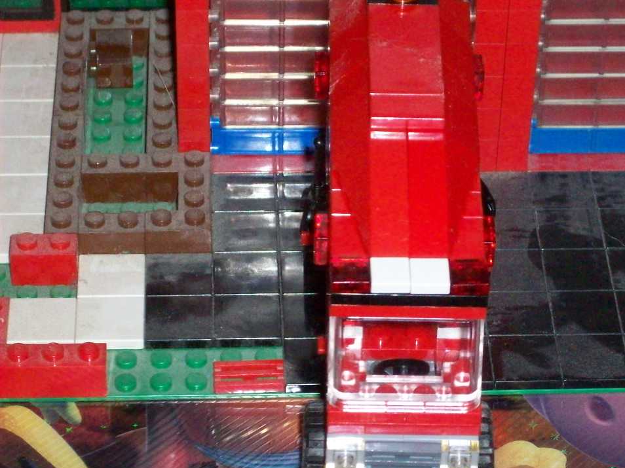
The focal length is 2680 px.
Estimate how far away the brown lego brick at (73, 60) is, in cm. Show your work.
Edge pixels: (75, 12), (68, 115)
True span ≈ 2.7 cm
Apparent span = √((75 − 68)² + (115 − 12)²) = 103 px
Depth = focal length × true span ÷ apparent span = 2680 × 2.7 ÷ 103 = 70.3 cm
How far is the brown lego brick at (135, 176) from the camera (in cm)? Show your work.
Edge pixels: (80, 178), (178, 178)
True span ≈ 2.4 cm
Apparent span = 178 − 80 = 98 px
Depth = focal length × true span ÷ apparent span = 2680 × 2.4 ÷ 98 = 65.6 cm
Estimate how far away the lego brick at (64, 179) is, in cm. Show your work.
Edge pixels: (69, 112), (61, 231)
True span ≈ 3.0 cm
Apparent span = √((69 − 61)² + (231 − 112)²) = 119 px
Depth = focal length × true span ÷ apparent span = 2680 × 3.0 ÷ 119 = 67.6 cm
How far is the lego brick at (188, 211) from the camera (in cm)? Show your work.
Edge pixels: (179, 153), (181, 253)
True span ≈ 2.5 cm
Apparent span = √((181 − 179)² + (253 − 153)²) = 100 px
Depth = focal length × true span ÷ apparent span = 2680 × 2.5 ÷ 100 = 67.0 cm
